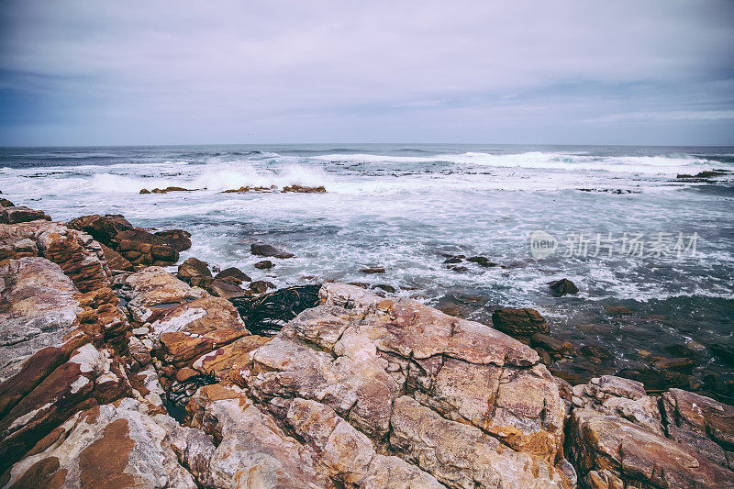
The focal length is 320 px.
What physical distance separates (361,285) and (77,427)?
6.02 metres

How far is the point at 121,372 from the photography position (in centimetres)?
367

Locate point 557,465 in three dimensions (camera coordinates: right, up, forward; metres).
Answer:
(1.85, -2.15, 3.08)

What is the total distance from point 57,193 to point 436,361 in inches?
1165

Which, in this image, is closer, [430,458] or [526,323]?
[430,458]

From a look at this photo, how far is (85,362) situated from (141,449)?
4.23 ft

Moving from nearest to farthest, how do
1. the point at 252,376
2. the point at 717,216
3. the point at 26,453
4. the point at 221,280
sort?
the point at 26,453
the point at 252,376
the point at 221,280
the point at 717,216

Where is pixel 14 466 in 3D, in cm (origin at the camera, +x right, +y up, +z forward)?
(-271, -171, 245)

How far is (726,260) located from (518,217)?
7.40 meters

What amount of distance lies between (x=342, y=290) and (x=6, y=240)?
623 centimetres

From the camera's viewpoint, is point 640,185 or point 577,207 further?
point 640,185

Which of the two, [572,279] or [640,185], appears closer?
[572,279]

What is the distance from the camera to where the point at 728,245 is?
1174 centimetres

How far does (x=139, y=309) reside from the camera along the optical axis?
227 inches

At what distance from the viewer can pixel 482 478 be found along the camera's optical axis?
9.22 ft

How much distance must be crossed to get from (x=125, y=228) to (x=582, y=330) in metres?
13.5

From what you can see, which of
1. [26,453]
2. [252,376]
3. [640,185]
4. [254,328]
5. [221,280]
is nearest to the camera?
[26,453]

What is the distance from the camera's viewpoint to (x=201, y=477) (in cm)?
282

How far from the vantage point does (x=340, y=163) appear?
5262cm

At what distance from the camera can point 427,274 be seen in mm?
9273

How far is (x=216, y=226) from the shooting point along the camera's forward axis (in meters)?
14.6

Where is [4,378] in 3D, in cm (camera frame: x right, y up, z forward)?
(-343, -127, 301)

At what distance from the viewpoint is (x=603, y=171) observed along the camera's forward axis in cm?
4306
